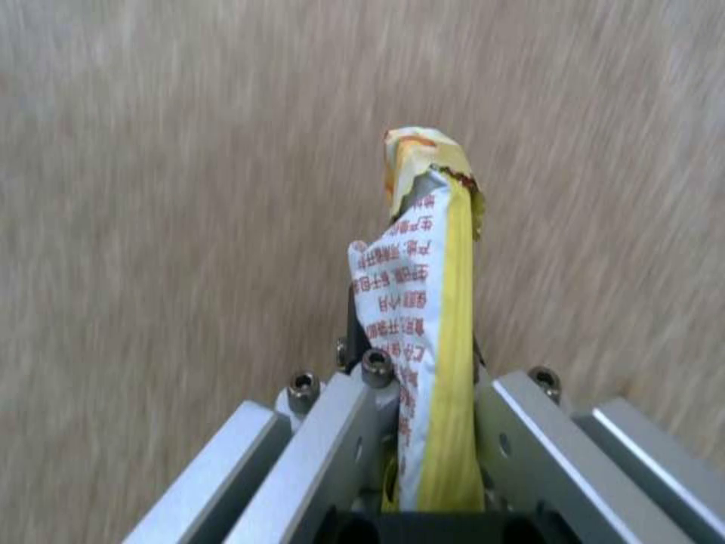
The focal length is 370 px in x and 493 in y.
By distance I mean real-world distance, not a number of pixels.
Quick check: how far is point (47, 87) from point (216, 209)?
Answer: around 0.113 m
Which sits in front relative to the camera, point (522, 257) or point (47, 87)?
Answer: point (522, 257)
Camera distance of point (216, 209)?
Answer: around 0.160 m
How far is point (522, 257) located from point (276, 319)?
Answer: around 0.098 m
